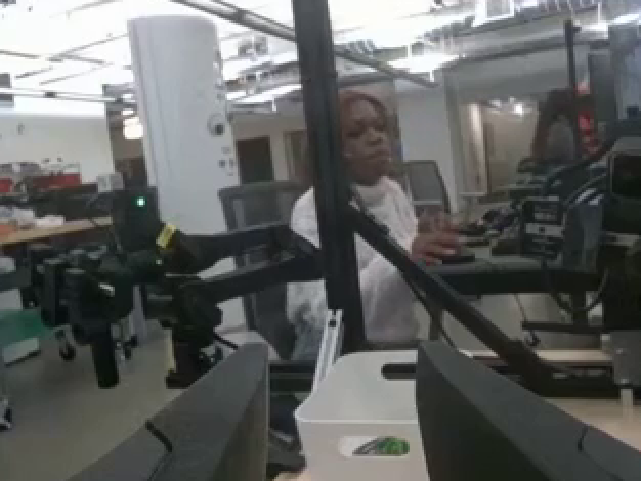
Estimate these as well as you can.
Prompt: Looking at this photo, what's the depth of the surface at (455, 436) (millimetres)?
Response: 89 mm

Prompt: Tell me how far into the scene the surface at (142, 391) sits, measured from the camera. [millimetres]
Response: 3640 mm

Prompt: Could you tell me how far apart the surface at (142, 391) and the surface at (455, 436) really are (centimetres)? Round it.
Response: 378 cm

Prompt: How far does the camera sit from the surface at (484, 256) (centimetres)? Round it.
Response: 136 cm

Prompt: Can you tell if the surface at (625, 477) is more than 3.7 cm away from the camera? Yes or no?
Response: Yes

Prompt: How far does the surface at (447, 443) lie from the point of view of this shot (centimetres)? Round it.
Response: 9 cm

